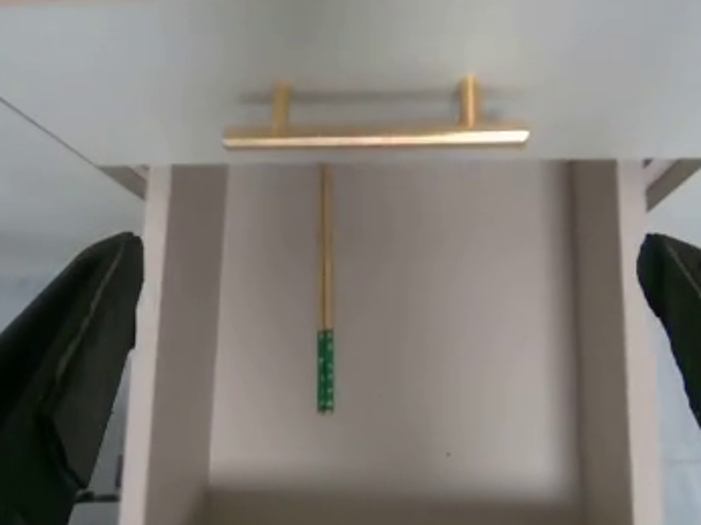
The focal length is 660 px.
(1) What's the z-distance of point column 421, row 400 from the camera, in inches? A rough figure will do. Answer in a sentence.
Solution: In this image, the depth of point column 421, row 400 is roughly 21 inches.
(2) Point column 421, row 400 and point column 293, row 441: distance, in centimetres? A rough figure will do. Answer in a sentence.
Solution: From point column 421, row 400 to point column 293, row 441 it is 11 centimetres.
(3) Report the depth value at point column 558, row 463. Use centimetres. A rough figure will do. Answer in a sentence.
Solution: Point column 558, row 463 has a depth from the camera of 53 centimetres.
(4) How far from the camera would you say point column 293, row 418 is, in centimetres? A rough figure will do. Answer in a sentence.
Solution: In camera coordinates, point column 293, row 418 has a depth of 55 centimetres.
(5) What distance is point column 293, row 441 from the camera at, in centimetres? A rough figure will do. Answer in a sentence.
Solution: Point column 293, row 441 sits 55 centimetres from the camera.
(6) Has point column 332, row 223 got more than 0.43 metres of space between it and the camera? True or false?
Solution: true
